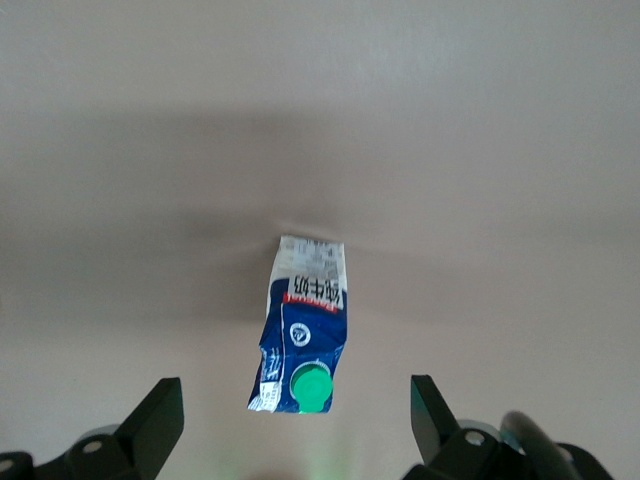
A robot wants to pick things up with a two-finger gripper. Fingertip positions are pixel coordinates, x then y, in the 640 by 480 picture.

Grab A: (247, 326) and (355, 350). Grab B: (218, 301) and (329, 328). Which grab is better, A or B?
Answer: A

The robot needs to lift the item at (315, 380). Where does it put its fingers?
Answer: [[252, 350], [349, 363]]

